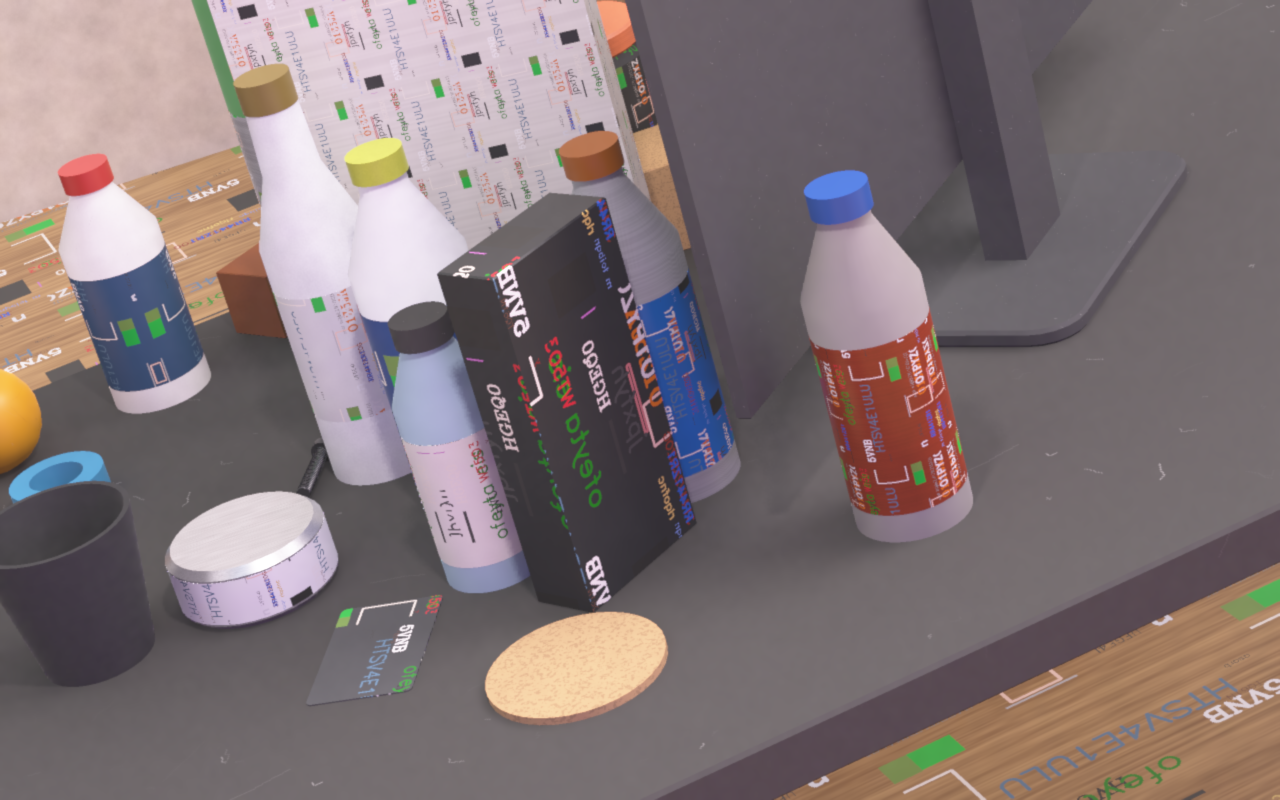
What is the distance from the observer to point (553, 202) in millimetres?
1437

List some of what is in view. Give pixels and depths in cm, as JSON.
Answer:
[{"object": "bottle", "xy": [880, 370], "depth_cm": 139.8}]

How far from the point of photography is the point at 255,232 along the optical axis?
147.29 inches

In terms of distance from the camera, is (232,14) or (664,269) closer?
(664,269)

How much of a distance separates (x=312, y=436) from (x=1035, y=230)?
424 mm

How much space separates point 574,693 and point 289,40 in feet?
1.422

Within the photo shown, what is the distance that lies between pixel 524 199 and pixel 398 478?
0.554 feet

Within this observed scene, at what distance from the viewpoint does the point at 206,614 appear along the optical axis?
1529 mm

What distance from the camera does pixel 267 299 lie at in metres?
1.835

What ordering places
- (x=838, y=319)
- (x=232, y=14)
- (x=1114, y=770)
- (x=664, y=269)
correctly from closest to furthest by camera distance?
(x=838, y=319) → (x=664, y=269) → (x=232, y=14) → (x=1114, y=770)

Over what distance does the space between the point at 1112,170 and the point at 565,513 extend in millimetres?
471

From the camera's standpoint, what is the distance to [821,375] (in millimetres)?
1420

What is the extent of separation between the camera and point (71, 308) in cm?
367.0

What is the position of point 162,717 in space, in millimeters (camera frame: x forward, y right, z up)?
(1470, -233, -155)

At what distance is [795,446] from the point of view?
61.19 inches

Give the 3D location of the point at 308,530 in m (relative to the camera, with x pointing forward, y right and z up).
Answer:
(1.533, -0.169, -0.066)

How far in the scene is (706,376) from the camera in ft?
4.967

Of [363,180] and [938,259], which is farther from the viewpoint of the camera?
[938,259]
